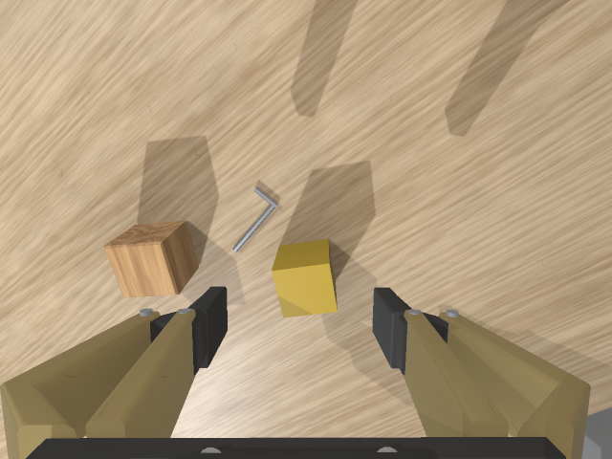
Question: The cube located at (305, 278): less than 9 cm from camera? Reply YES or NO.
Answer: NO

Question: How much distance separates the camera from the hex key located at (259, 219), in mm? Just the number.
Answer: 204

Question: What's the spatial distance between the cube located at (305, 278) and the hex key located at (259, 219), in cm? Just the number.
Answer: 5.1

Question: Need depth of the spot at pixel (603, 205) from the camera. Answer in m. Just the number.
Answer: 0.191

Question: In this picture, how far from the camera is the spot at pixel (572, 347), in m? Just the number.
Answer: 0.234

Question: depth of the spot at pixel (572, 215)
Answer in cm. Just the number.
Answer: 19.5

